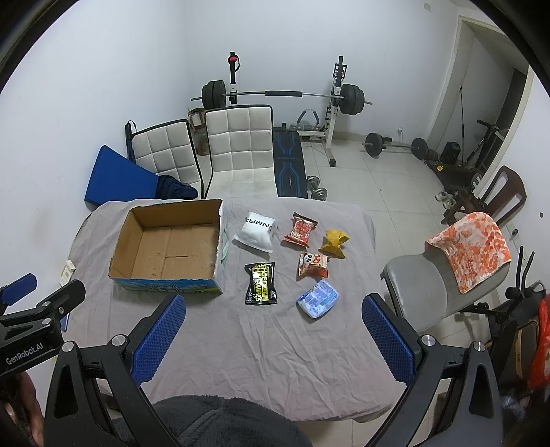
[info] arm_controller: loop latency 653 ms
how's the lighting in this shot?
bright and fairly even

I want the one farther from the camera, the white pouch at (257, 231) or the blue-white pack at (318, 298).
white pouch

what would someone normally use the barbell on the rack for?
it's used for lifting weights to build strength.

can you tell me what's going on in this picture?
a wide view from a two-armed robot shows an open cardboard box and several small packets on a cloth-covered table, with chairs and gym equipment behind it.

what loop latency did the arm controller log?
it logged a loop latency of 653 ms.

